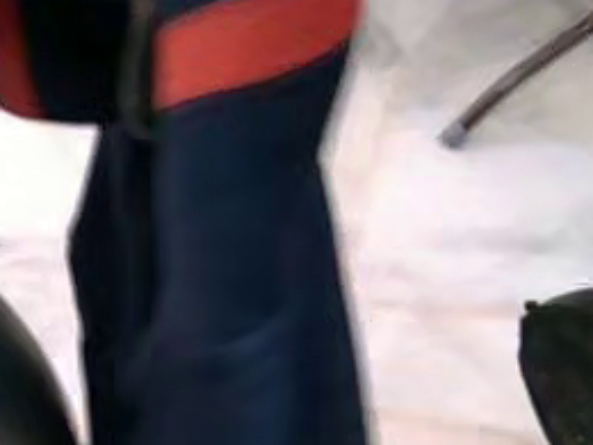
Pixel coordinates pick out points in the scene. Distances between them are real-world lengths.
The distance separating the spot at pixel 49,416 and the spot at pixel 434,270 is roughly 25 inches.
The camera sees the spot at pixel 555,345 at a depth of 4 inches.
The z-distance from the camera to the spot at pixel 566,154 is 42 inches.
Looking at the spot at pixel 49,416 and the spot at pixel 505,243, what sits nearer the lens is the spot at pixel 49,416.
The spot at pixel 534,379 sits 4 inches from the camera.
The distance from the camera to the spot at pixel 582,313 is 4 inches.
